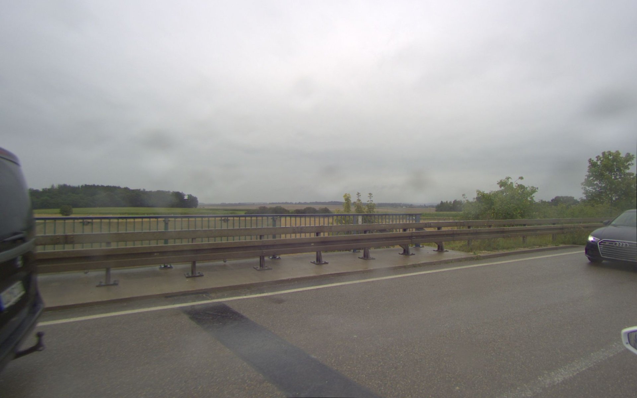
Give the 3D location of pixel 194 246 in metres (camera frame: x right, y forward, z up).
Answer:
(-2.24, 5.78, -0.78)

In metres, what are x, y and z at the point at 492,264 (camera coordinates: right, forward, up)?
(4.13, 7.84, -1.46)

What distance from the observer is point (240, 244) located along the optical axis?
243 inches

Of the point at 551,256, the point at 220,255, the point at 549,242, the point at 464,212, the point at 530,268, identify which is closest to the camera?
the point at 220,255

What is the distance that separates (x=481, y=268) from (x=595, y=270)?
271 cm

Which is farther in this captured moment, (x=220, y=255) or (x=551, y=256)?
(x=551, y=256)

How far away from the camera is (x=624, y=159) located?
23.3 m

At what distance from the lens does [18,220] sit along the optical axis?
181 centimetres

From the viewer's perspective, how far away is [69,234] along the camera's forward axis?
184 cm

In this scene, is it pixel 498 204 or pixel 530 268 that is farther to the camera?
pixel 498 204

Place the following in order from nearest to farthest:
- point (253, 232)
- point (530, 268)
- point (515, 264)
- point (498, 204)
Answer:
1. point (253, 232)
2. point (530, 268)
3. point (515, 264)
4. point (498, 204)

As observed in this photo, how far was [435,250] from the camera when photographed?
9.06m

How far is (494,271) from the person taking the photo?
711 cm

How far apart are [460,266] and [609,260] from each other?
4.31 metres

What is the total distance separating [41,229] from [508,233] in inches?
460

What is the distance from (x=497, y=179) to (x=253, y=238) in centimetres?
1682

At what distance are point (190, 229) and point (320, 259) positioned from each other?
2844 millimetres

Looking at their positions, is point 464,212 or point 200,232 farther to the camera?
point 464,212

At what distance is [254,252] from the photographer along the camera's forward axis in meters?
6.28

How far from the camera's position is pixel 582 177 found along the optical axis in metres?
25.1

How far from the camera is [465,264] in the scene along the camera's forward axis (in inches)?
299

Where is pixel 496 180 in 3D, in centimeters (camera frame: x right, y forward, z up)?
(1003, 1865, 115)

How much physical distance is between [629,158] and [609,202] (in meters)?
3.21
